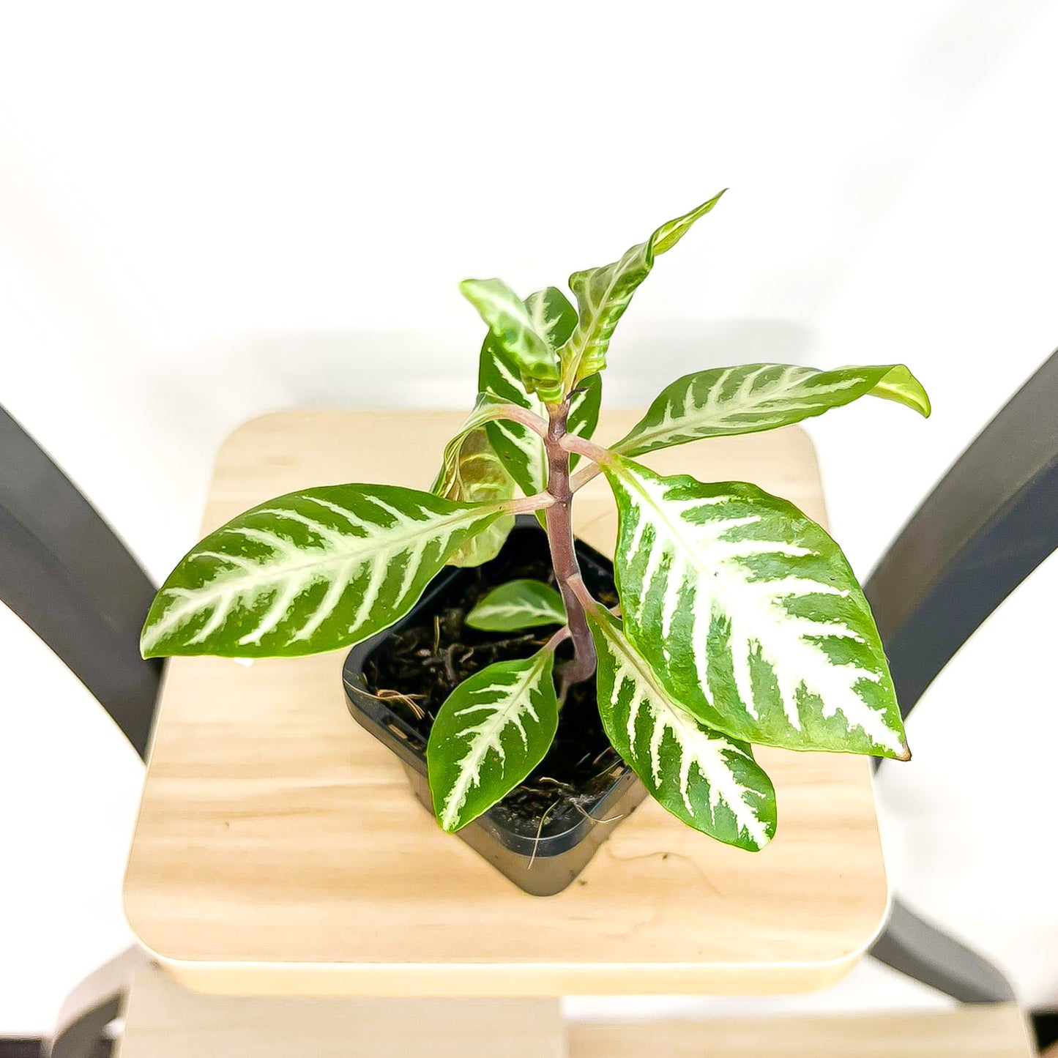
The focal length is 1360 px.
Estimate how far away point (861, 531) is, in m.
0.656
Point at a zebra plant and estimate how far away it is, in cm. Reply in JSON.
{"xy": [676, 570], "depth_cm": 33.1}
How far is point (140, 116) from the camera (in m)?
0.473
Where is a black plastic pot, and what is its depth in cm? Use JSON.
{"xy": [487, 832], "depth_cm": 43.8}
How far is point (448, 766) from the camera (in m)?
0.389
